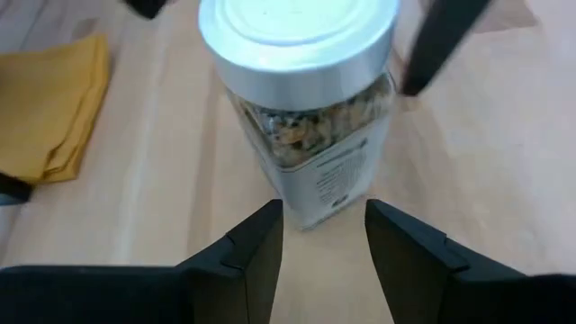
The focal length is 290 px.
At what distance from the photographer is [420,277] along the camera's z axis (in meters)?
0.066

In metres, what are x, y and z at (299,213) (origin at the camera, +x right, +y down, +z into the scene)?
(0.004, 0.021, 0.127)

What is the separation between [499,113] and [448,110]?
0.093 feet

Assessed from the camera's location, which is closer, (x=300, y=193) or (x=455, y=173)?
(x=300, y=193)

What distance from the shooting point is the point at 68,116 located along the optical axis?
192mm

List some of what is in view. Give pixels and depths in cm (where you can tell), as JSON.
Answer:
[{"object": "clear glass jar", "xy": [306, 135]}, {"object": "folded yellow cloth", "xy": [54, 107], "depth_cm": 19.7}]

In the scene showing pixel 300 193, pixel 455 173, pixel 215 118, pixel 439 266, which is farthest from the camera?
pixel 215 118

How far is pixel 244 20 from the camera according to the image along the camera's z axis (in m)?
0.062

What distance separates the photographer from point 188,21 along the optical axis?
9.27 inches

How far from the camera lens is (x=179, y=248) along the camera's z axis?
15.1cm

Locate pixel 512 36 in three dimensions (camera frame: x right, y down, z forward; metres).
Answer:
(0.149, -0.086, 0.193)

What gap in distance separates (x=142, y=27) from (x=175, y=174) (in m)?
0.146

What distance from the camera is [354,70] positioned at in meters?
0.060

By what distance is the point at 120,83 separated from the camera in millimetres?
211

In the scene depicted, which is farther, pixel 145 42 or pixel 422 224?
pixel 145 42

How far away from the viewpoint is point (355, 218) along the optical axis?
149mm

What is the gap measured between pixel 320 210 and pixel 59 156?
0.164 metres

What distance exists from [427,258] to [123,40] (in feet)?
0.872
